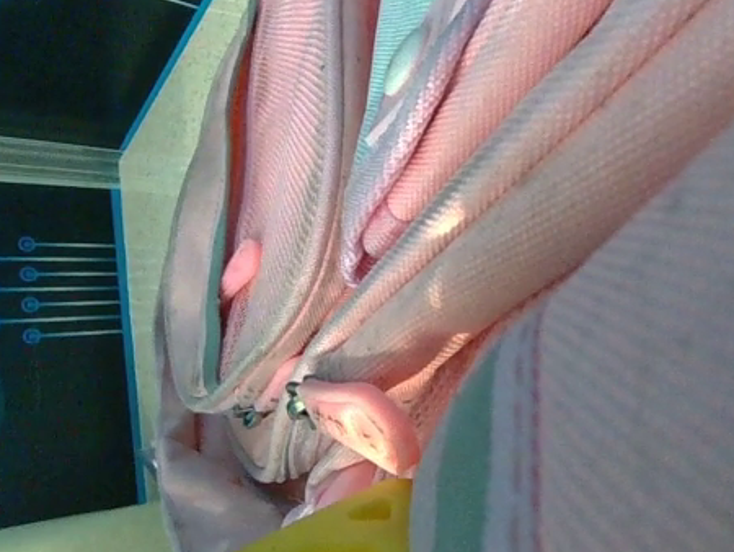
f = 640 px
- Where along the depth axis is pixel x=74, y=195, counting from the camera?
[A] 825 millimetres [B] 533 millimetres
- A
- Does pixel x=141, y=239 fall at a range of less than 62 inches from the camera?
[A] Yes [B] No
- A
